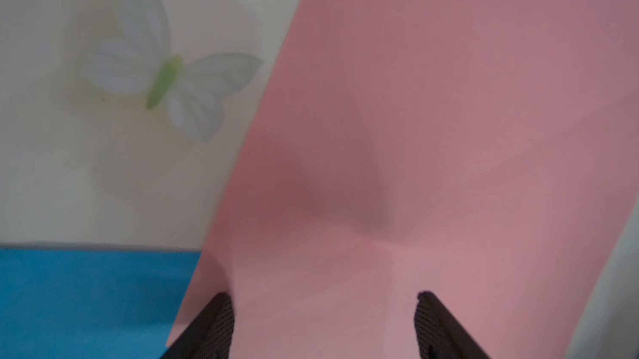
[request] Which way, left or right, should you tell someone standing in front of the camera and facing it to turn so the blue paper located at x=51, y=325 is straight ahead?
[reply] right
[request] Suppose the printed butterfly gets nudged to the left in the picture; would it end up more centred?
[reply] no
[request] If the printed butterfly were dragged vertically to the bottom of the photo, would the bottom-left quarter contain it?
[reply] yes
